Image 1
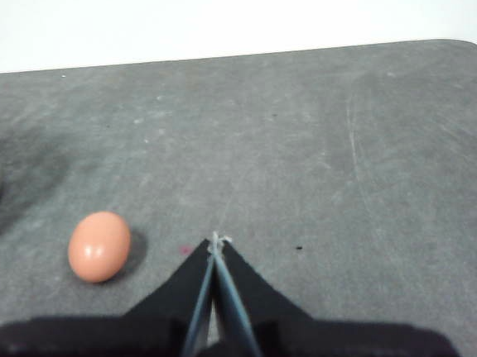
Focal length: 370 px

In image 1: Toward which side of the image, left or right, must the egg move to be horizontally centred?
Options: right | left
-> right
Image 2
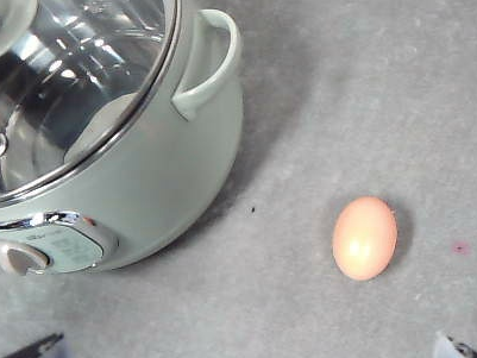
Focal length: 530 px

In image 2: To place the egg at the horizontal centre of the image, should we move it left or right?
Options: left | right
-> left
